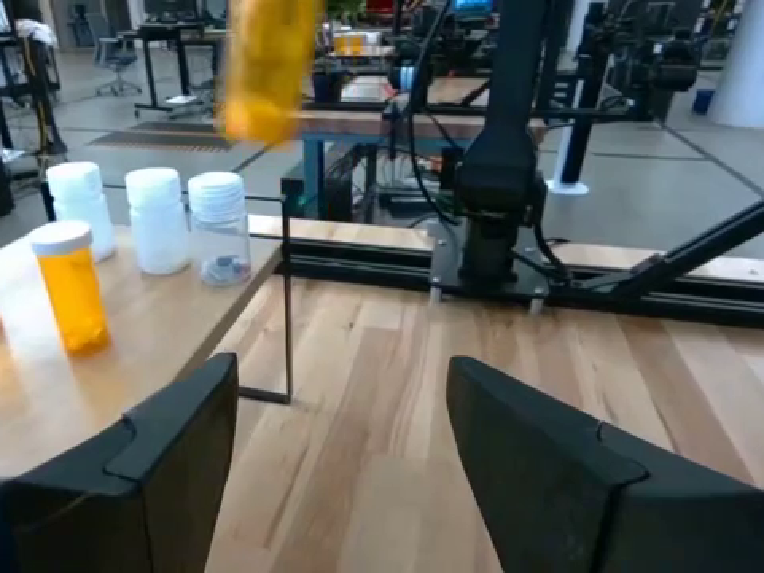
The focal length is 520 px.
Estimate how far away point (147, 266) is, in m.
0.327
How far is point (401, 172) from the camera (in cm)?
282.2
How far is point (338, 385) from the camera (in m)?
0.455
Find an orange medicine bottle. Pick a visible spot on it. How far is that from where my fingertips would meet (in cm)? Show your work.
Where the fingertips would meet: at (353, 381), depth: about 11.0 cm
Orange medicine bottle: at (59, 239), depth: about 22.7 cm
Forward = object depth - fingertip depth = 22.7 - 11.0 = 11.7 cm
Right of the fingertips: about -11.9 cm
Down from the fingertips: about -4.2 cm
Straight-line distance = sqrt(forward^2 + right^2 + down^2) = sqrt(11.7^2 + (-11.9)^2 + (-4.2)^2) = 17.2 cm
